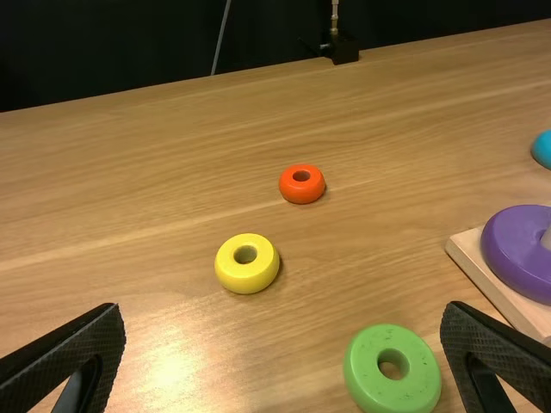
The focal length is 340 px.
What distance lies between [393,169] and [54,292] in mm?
323

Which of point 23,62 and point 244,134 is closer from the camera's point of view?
point 244,134

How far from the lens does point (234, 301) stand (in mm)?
245

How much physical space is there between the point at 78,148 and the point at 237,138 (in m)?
0.204

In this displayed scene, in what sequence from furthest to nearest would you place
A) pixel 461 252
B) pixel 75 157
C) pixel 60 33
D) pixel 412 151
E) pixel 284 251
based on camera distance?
pixel 60 33 → pixel 75 157 → pixel 412 151 → pixel 284 251 → pixel 461 252

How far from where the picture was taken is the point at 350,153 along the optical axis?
372 millimetres

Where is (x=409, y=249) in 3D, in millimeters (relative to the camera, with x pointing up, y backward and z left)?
(-36, -268, -104)

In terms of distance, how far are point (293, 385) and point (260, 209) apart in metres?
0.158

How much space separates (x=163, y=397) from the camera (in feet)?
0.654

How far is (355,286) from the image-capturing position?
0.246 metres

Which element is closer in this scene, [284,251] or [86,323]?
[86,323]

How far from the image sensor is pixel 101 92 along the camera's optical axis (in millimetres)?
645

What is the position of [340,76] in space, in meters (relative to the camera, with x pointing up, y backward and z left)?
(0.204, -0.531, -0.098)

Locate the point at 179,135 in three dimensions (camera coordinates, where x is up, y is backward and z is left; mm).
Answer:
(89, -431, 127)

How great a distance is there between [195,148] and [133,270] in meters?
0.180

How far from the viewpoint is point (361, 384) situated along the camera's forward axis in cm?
17.9

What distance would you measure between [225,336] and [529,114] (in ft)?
1.424

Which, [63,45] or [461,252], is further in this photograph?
[63,45]

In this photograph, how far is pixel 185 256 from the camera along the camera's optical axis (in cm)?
28.0

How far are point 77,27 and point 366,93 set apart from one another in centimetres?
50.3

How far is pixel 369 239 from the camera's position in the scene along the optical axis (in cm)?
27.8

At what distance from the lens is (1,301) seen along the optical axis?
26.0cm

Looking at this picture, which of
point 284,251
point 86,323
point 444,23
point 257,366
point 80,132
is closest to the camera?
point 86,323
